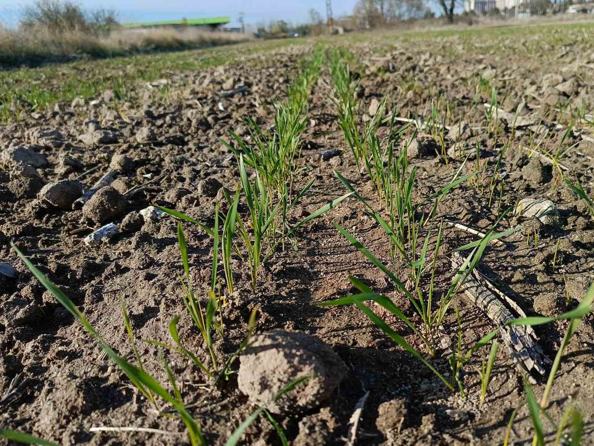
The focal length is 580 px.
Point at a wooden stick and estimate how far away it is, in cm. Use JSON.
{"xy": [500, 317], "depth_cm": 40.1}
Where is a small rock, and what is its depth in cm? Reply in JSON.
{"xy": [287, 368], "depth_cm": 32.9}
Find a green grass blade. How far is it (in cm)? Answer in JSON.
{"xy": [242, 430], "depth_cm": 26.1}
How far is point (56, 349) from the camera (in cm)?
39.1
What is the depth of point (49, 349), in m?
0.395
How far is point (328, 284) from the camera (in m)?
0.451
